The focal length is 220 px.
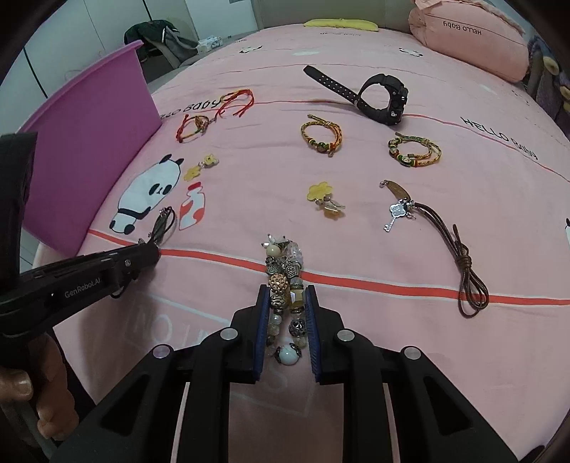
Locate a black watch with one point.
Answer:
[385,99]

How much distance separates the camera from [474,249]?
0.122 m

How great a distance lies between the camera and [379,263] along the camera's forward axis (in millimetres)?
133

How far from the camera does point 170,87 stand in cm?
47.5

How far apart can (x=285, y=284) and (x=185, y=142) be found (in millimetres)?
246

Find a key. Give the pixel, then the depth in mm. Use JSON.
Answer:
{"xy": [463, 270], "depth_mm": 113}

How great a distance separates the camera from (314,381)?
10.6cm

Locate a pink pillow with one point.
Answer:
(470, 42)

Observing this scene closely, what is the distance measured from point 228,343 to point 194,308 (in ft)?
0.260

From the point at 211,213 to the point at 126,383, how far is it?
150mm

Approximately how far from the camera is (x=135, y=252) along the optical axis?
141mm

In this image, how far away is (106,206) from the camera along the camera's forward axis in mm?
224

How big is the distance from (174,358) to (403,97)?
11.57 inches

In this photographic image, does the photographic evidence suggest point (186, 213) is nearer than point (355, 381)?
No

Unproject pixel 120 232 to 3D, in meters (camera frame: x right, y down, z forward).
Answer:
(-0.185, -0.012, 0.191)

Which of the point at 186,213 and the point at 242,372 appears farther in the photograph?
the point at 186,213

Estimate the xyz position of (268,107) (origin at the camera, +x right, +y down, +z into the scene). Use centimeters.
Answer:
(-2.6, -18.8, 26.2)

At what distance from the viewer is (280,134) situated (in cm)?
22.0

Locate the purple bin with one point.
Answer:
[89,160]

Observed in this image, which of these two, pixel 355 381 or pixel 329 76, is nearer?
pixel 355 381

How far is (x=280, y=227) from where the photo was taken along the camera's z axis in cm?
15.9
